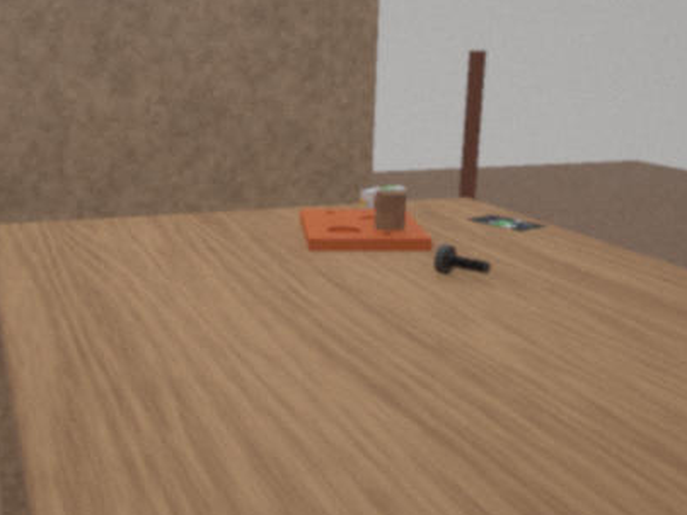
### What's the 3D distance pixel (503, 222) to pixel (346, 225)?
22 cm.

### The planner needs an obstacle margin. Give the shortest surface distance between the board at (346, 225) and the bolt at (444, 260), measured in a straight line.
8 cm.

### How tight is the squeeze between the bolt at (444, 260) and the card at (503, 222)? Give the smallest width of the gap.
22 cm.

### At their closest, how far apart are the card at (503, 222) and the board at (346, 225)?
8 cm.

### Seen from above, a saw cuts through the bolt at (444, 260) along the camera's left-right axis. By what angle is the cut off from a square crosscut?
52°.

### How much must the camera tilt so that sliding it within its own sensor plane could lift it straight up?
14°.

